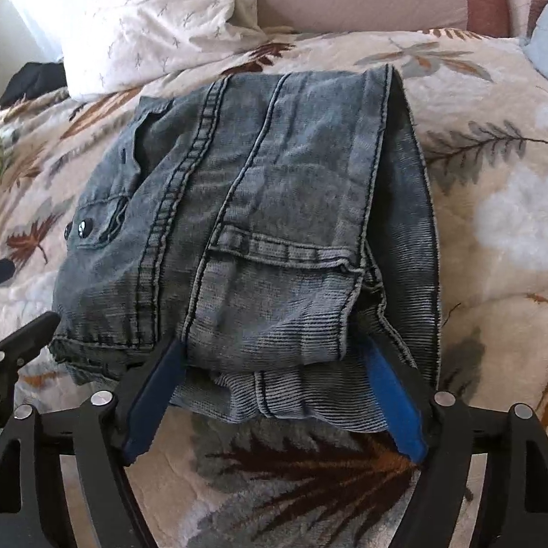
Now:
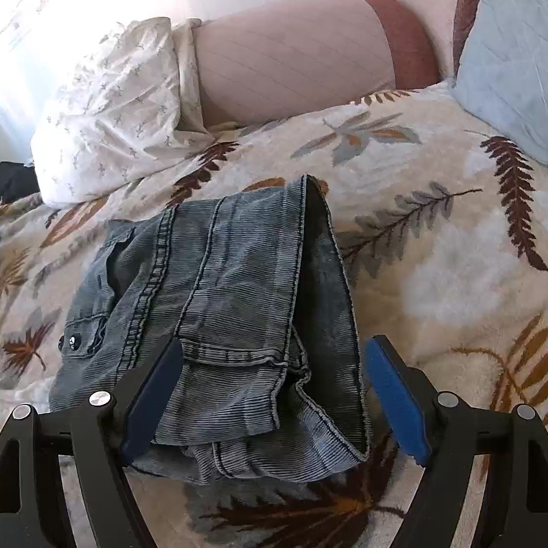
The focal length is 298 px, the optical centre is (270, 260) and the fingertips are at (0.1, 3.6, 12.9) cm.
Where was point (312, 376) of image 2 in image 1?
[386, 297]
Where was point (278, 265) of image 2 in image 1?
[353, 151]
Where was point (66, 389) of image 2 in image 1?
[71, 288]
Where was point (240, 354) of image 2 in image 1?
[304, 251]
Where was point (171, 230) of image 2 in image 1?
[222, 100]
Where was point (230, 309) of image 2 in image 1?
[293, 192]
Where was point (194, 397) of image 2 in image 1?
[238, 308]
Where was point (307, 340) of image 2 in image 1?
[377, 250]
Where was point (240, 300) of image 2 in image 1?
[306, 184]
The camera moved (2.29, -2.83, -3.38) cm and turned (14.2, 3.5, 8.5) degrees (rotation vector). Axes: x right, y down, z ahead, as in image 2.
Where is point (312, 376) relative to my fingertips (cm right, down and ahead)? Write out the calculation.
Match in image 1: (386, 297)
Lens distortion: small
Without the rotation = (386, 297) rotated by (-14.2, -3.5, -8.5) degrees = (381, 357)
Disparity in x = 381 - 312 = 69 px
Pixels from centre = 381 - 270 = 111 px
Depth = (focal length × move right - pixels from centre × move ahead) / disparity = (298 × 2.29 - 111 × (-3.38)) / 69 = (682.42 - (-375.18)) / 69 = 1057.6 / 69 = 15.3 cm
Right of the camera ≈ 2.3 cm
Down from the camera ≈ 6.4 cm
From the fingertips = (right, down, depth) - fingertips = (2.3, 6.4, 15.3) - (0.1, 3.6, 12.9) = (2.2, 2.8, 2.4) cm
Is that point where the fingertips would close? no
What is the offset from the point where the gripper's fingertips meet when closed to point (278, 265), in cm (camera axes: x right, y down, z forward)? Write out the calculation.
Match in image 1: (353, 151)
Lens distortion: too large to triangulate
Estimated depth ≈ 19.2 cm
Right of the camera = (x - centre x) × depth / focal length = (278 - 270) × 19.2 / 298 = 0.5 cm
Down from the camera = (y - centre y) × depth / focal length = (265 - 260) × 19.2 / 298 = 0.3 cm
From the fingertips = (right, down, depth) - fingertips = (0.5, 0.3, 19.2) - (0.1, 3.6, 12.9) = (0.4, -3.3, 6.3) cm
Is that point where the fingertips would close? no
